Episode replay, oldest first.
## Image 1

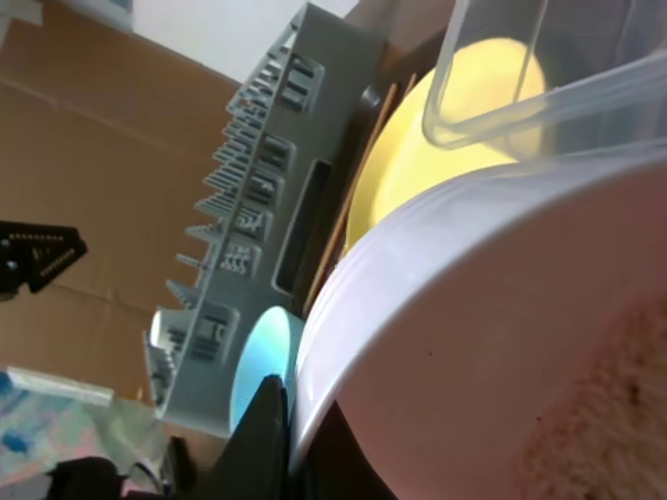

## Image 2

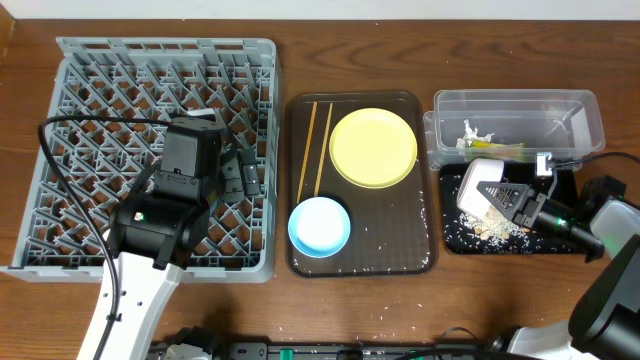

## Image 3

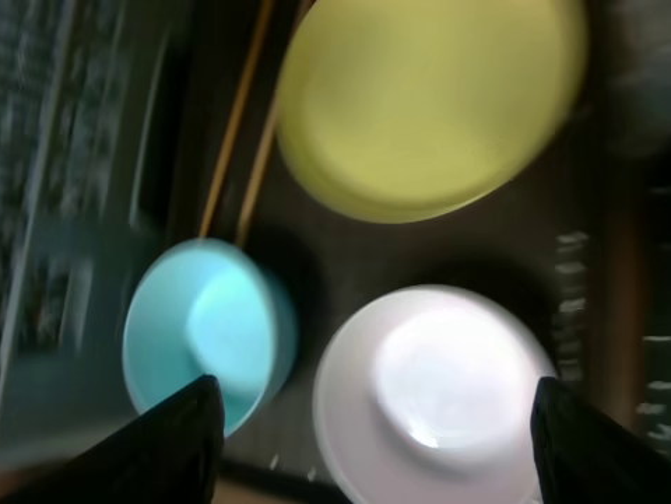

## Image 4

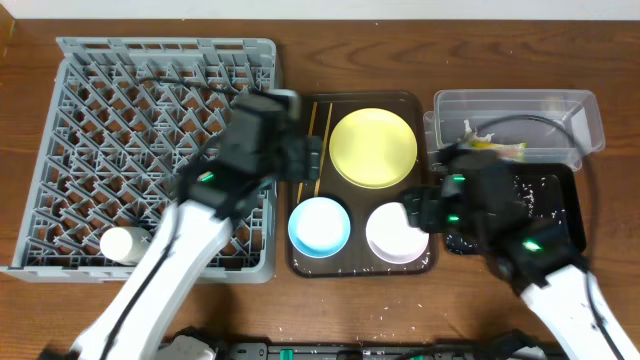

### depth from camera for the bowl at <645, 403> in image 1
Looks like 123mm.

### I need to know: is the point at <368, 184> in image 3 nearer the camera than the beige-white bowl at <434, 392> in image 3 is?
No

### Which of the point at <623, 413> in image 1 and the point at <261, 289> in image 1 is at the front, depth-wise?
Looks like the point at <623, 413> in image 1.

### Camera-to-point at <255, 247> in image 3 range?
335mm, roughly.

